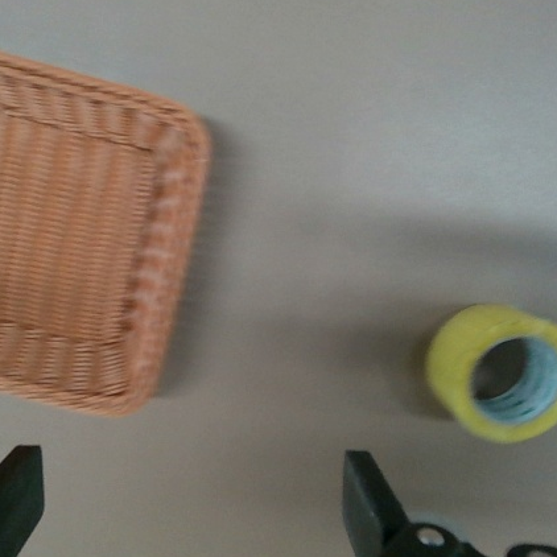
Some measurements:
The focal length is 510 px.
> To grab the tape, should the gripper move toward the left or right side of the image?
right
> Viewing the camera frame through a mirror by mistake, on which side of the gripper would the tape seem to be, left or right?
left
